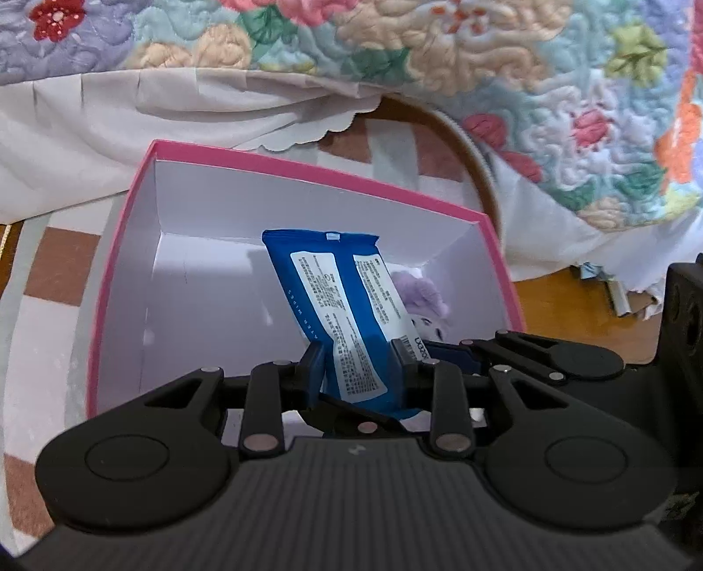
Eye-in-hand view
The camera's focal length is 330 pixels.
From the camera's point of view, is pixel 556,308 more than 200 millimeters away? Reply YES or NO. YES
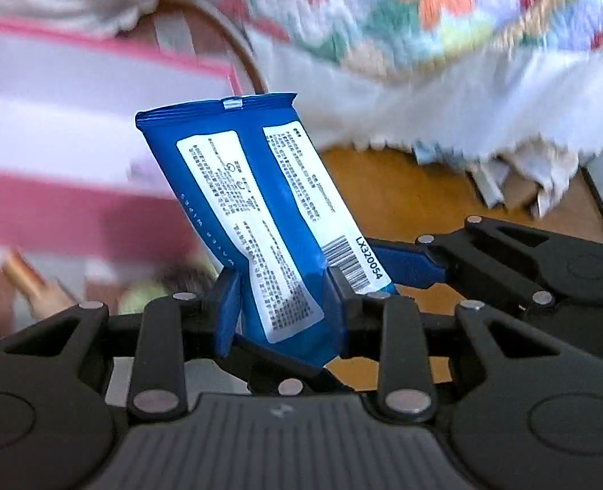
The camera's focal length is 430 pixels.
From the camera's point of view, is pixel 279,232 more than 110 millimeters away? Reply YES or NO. YES
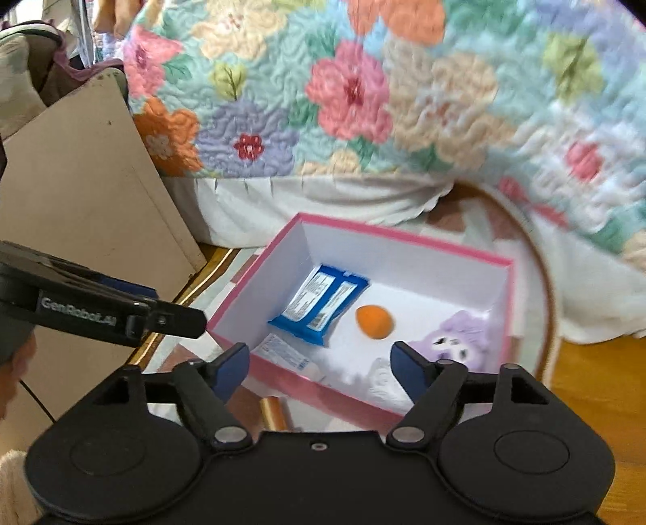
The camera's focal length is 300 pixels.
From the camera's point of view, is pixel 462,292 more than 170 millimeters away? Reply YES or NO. YES
